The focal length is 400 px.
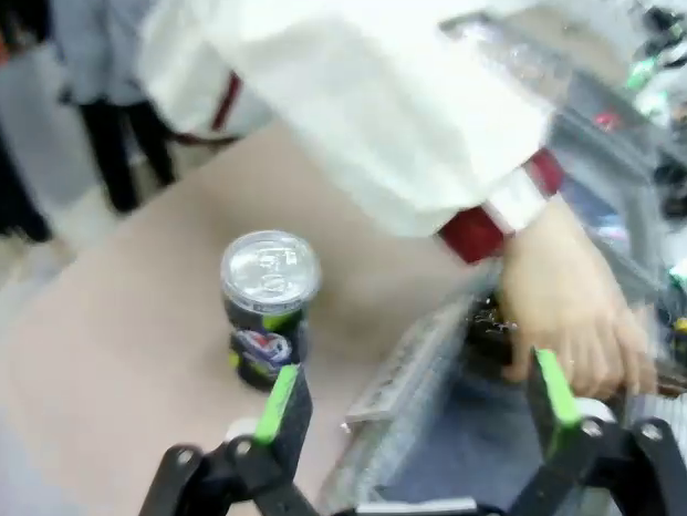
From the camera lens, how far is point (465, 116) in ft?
0.719

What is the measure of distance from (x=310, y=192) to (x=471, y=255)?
228 millimetres

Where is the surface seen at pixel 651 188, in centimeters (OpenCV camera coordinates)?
(48.9, -11.1, 49.8)

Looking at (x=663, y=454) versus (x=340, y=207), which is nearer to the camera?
(x=663, y=454)

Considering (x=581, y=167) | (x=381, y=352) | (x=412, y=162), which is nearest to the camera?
(x=412, y=162)

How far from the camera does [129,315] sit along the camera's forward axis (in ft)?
1.043

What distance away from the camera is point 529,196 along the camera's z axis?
244mm

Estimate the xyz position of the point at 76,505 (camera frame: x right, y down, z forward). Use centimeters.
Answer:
(-20.3, 18.8, 21.3)

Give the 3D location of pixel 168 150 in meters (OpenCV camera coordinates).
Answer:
(-0.609, -0.377, 1.274)

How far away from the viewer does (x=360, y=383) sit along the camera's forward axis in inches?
13.06

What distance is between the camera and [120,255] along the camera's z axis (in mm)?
348

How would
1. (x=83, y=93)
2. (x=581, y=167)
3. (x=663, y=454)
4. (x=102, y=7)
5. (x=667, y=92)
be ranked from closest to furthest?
(x=663, y=454) < (x=581, y=167) < (x=102, y=7) < (x=83, y=93) < (x=667, y=92)

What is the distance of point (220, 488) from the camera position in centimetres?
9.3

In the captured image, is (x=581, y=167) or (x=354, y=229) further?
(x=581, y=167)

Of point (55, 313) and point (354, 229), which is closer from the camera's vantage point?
point (55, 313)

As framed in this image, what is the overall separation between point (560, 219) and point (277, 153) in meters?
0.336

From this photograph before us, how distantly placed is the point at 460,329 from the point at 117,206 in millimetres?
1422

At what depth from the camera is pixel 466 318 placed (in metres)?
0.291

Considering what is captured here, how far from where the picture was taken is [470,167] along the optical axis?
0.224 m

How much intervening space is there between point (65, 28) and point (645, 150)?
1341 mm

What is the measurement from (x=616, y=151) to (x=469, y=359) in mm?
479

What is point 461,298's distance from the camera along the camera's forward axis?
1.045 ft

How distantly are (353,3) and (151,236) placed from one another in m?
0.286
